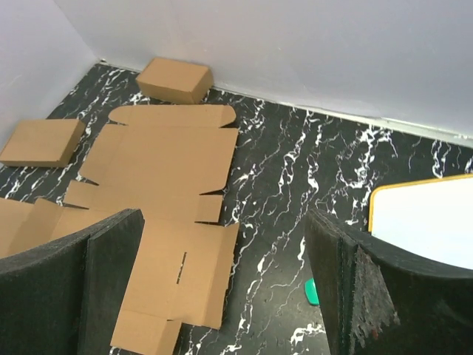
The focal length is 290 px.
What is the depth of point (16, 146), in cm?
76.3
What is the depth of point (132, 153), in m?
0.708
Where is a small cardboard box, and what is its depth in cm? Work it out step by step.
Location: (170, 80)
Opposite edges: (139, 75), (209, 88)
Span in pixels = sqrt((209 - 139)**2 + (88 - 75)**2) = 71 px
Real span ~ 19.5 cm
Distance = focal length * real span / span in pixels = 290 * 19.5 / 71 = 79.6 cm
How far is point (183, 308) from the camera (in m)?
0.507
